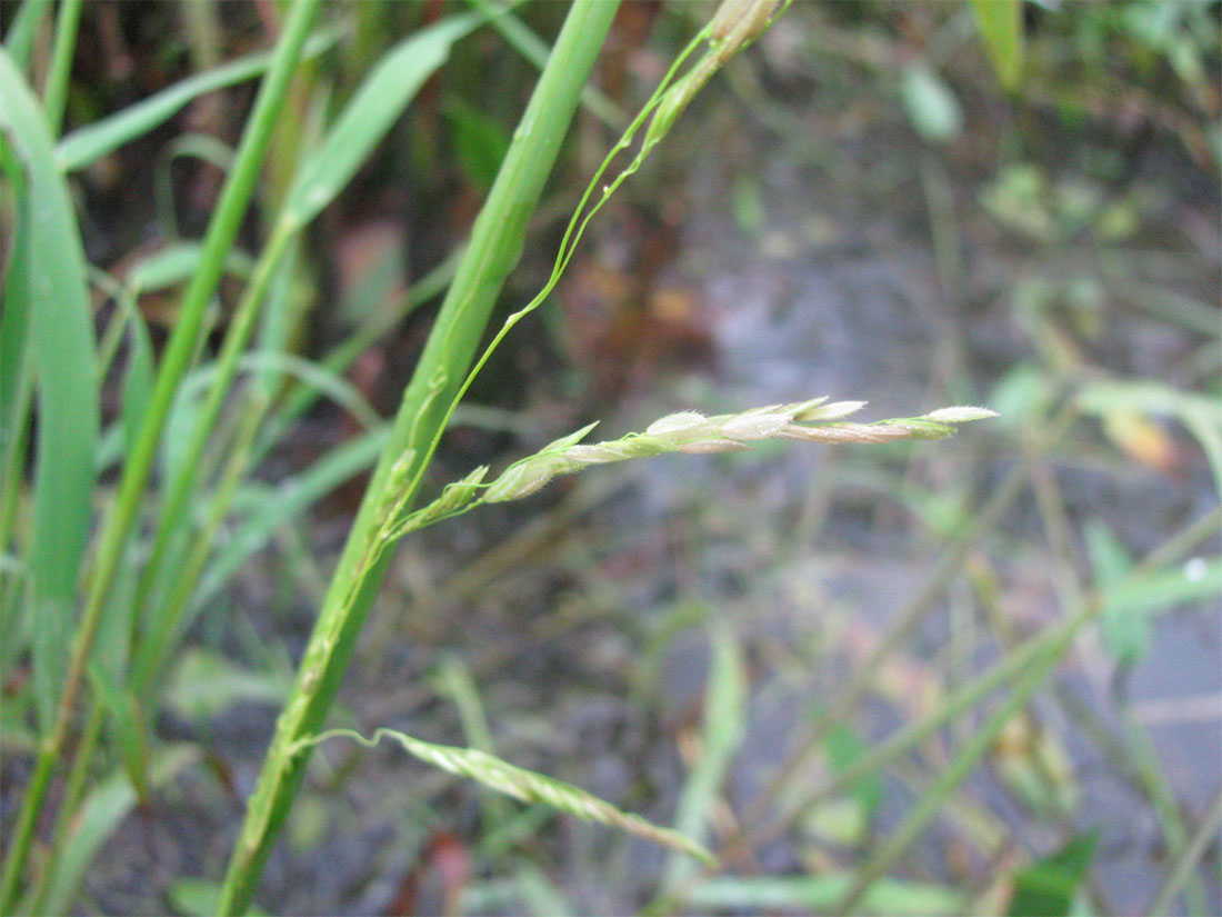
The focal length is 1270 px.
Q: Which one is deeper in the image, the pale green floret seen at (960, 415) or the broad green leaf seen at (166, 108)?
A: broad green leaf
